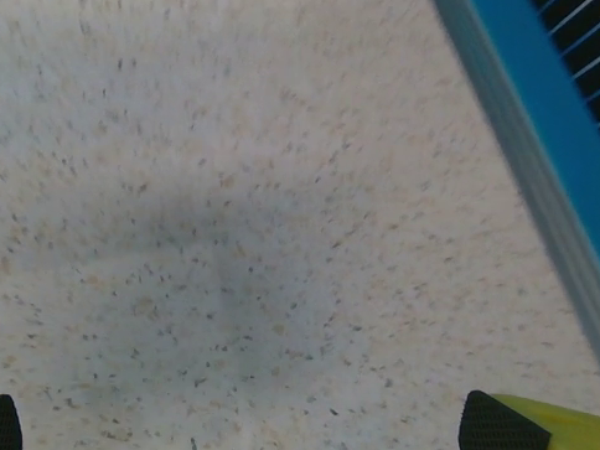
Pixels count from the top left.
end effector tip to the blue edge strip near (572, 181) distance: 279 mm
